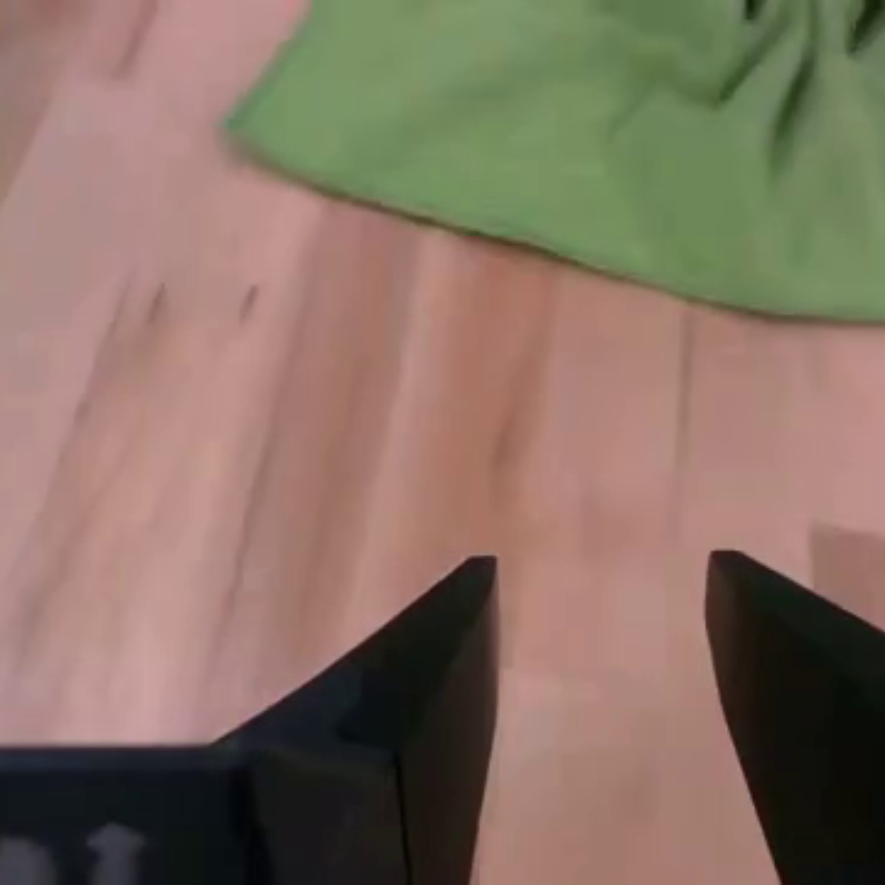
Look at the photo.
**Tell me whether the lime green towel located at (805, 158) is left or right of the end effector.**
Right.

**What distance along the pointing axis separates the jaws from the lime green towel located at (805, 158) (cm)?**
Close to 22.2 centimetres.

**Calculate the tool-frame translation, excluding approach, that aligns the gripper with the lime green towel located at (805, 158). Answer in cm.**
Move the gripper 9.4 centimetres to the right and 5.7 centimetres up.

